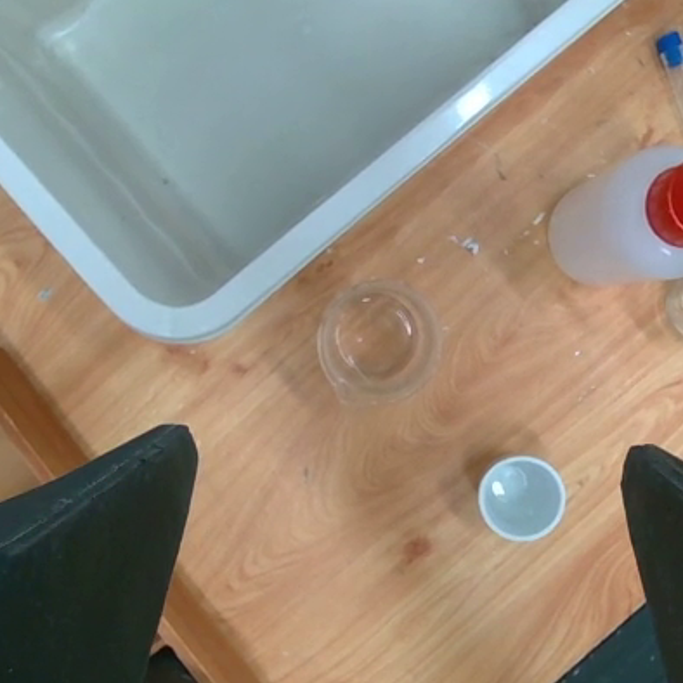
From the camera's viewpoint, the farther of the tiny white cup and the bottle at column 642, row 221 is the tiny white cup.
